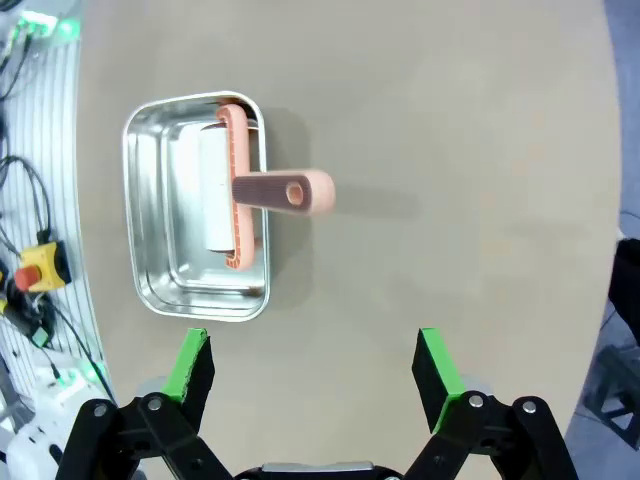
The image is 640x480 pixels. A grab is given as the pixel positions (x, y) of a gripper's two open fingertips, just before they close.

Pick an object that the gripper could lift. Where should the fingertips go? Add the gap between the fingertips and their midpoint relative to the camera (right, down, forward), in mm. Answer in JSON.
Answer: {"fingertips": [[284, 161], [287, 221]], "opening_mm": 36, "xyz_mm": [-21, -32, 212]}

